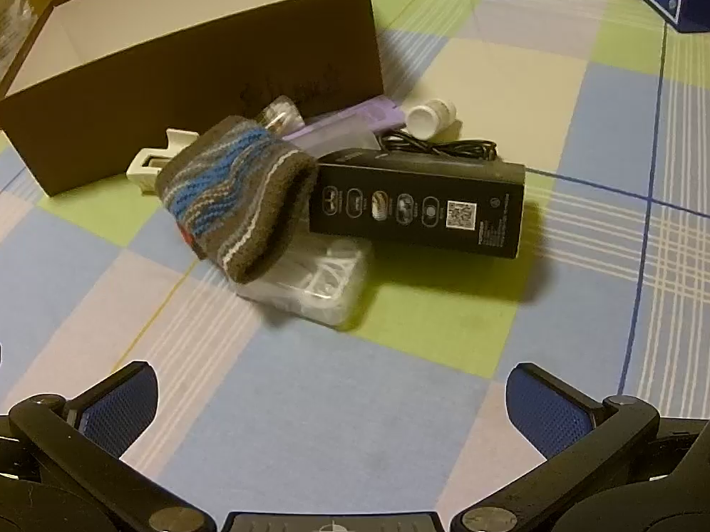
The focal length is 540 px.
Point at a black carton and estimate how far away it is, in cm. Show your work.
Position in the image: (462, 204)
Opposite edges: (315, 185), (521, 211)
Apparent size = sqrt((521 - 315)^2 + (211 - 185)^2) = 208 px
True size ≈ 12.0 cm
Depth = focal length * true size / apparent size = 540 * 12.0 / 208 = 31.2 cm
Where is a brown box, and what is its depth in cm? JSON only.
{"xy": [220, 27], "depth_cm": 38.6}
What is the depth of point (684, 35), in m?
0.466
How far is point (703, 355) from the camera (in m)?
0.262
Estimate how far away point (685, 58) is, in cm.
44.1
